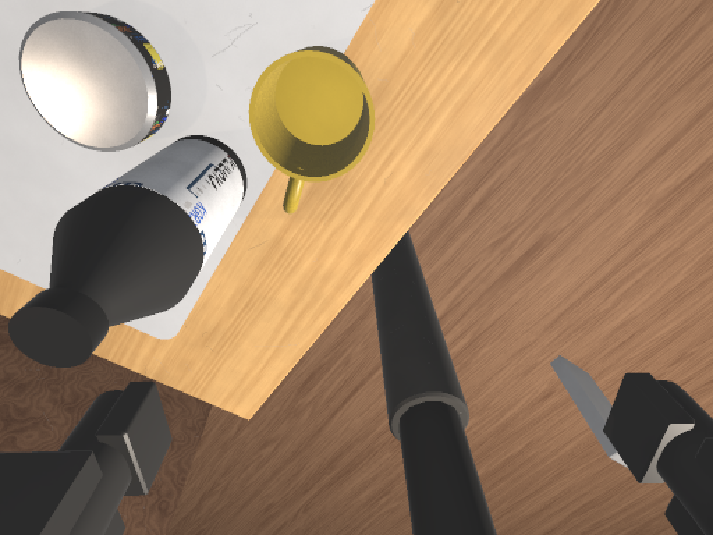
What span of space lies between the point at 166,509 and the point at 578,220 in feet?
4.066

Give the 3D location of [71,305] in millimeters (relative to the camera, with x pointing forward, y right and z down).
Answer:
(157, -108, 15)

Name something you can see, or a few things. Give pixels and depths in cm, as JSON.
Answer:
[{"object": "can", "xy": [95, 80], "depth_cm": 26.6}, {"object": "bottle", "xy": [131, 250], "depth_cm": 18.7}, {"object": "mug", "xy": [311, 117], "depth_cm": 31.0}]

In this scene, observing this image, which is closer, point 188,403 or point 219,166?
point 219,166

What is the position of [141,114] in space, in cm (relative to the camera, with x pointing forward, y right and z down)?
(27.7, -14.4, -10.2)

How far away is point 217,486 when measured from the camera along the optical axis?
1.826m

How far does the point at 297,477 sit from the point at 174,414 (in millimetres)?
1291

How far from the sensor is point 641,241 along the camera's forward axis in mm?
1280

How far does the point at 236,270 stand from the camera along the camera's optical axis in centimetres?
37.8

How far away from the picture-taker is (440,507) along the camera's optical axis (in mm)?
337

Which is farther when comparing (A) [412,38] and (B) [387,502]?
(B) [387,502]

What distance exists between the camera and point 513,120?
1090 millimetres

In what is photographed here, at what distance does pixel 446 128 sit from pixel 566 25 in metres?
0.103

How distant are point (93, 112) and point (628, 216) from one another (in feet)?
4.531

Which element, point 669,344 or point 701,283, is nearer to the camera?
point 701,283

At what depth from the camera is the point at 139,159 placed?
326 millimetres

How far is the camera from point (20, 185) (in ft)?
1.094

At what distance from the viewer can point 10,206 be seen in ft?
1.122
